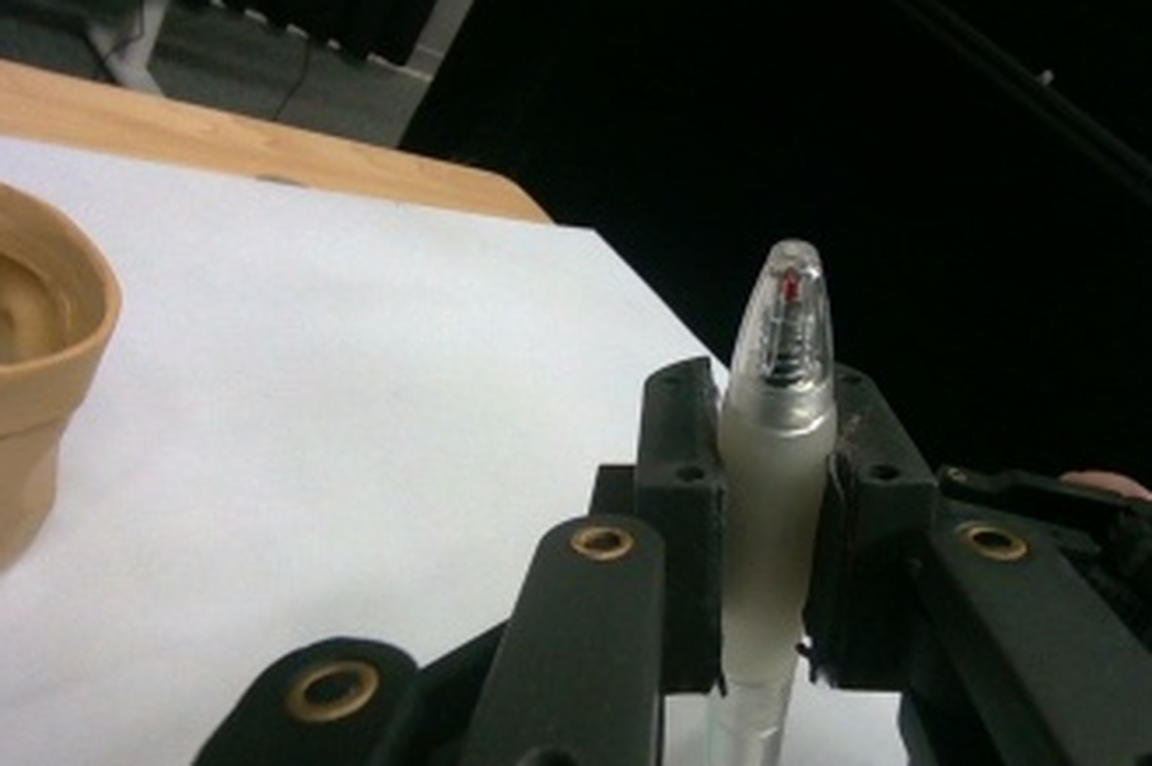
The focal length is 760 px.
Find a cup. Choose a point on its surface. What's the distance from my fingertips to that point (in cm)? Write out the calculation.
Where the fingertips would meet: at (743, 450), depth ≈ 11.4 cm
Cup: at (26, 285), depth ≈ 17.5 cm
Forward = object depth - fingertip depth = 17.5 - 11.4 = 6.1 cm
Right of the fingertips ≈ -16.1 cm
Down from the fingertips ≈ -3.4 cm
Distance = sqrt(forward^2 + right^2 + down^2) = sqrt(6.1^2 + (-16.1)^2 + (-3.4)^2) = 17.5 cm
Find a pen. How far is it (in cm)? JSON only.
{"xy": [779, 424], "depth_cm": 8.2}
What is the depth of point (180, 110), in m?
0.416
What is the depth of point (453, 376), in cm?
35.9
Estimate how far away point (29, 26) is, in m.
1.404
